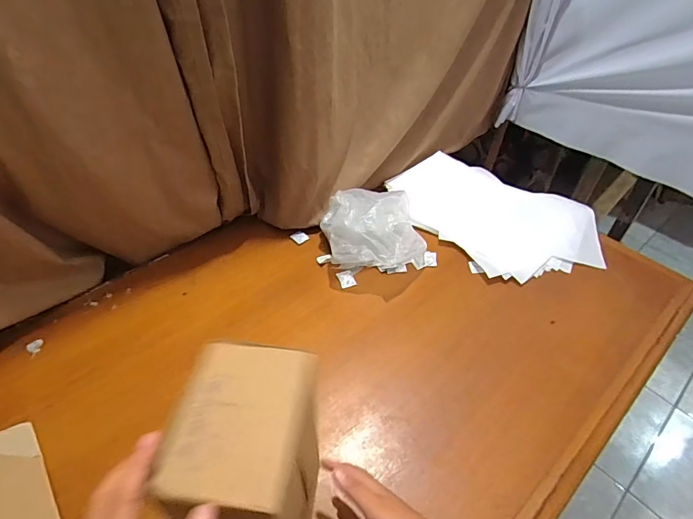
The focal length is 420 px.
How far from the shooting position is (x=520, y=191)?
97.5 centimetres

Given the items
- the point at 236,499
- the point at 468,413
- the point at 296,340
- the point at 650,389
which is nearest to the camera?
the point at 236,499

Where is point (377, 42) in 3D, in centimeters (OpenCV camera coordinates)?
(5.9, -40.8, 78.6)

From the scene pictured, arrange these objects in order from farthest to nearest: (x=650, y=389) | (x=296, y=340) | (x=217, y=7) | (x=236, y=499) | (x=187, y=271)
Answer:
(x=650, y=389) > (x=187, y=271) > (x=296, y=340) > (x=217, y=7) > (x=236, y=499)

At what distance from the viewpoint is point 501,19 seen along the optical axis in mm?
957

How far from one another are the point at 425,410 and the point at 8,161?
67.3 cm

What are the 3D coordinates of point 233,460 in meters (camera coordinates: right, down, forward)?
(-0.087, 0.155, 0.322)

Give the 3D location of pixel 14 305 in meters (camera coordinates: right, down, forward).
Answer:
(-0.541, 0.075, 0.682)

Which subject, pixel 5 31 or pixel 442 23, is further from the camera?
pixel 442 23

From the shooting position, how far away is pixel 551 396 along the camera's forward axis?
2.108 ft

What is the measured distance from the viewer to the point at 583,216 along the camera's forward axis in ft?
2.95

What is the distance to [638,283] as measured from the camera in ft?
2.61

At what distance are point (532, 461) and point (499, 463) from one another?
0.04 m

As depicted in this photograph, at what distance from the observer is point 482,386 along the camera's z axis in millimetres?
664

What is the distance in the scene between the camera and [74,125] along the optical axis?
56.8 centimetres

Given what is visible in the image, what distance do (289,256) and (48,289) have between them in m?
0.42

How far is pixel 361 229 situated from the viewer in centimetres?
75.2

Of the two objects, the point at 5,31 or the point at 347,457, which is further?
the point at 347,457

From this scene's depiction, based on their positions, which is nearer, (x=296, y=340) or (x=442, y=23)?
(x=296, y=340)

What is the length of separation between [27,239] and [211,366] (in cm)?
46.0

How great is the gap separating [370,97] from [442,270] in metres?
0.37

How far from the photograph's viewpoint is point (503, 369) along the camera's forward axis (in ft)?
2.23

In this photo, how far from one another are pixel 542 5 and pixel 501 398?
0.92 metres
